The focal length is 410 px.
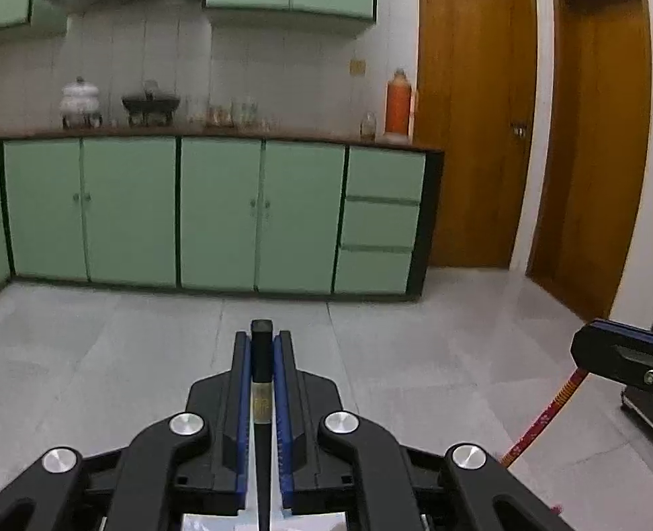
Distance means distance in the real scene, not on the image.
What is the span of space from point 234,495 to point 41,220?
208.1cm

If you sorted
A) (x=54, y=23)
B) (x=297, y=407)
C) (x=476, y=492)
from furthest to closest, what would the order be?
(x=54, y=23), (x=297, y=407), (x=476, y=492)

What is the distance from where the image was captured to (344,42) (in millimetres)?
2052

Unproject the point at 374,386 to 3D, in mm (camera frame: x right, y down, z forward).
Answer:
(179, 429, 1428)

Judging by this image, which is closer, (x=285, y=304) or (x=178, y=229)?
(x=178, y=229)

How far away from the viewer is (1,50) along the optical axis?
167.6 centimetres

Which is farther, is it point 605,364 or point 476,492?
point 605,364

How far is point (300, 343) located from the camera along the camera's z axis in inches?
64.46

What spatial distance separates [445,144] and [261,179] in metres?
1.242

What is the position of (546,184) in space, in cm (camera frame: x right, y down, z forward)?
(146.2, -49.3, 239.3)

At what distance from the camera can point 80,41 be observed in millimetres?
1788

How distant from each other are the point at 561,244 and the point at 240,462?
2894 mm

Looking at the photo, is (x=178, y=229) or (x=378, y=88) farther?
(x=378, y=88)

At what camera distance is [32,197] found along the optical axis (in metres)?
1.582

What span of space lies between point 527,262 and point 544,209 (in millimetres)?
390

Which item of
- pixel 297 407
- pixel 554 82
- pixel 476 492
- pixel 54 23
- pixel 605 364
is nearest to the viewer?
pixel 476 492

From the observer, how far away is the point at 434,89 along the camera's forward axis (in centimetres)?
222.0

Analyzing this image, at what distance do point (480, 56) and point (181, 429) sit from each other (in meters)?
2.674

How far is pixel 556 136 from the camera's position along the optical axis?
7.479 ft

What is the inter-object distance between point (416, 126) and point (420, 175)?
0.616 metres

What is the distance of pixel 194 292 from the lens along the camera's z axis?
6.308 ft

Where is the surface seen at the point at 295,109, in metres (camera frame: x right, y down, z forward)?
(-0.156, -0.856, 2.148)

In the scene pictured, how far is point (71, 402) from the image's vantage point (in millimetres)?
1078
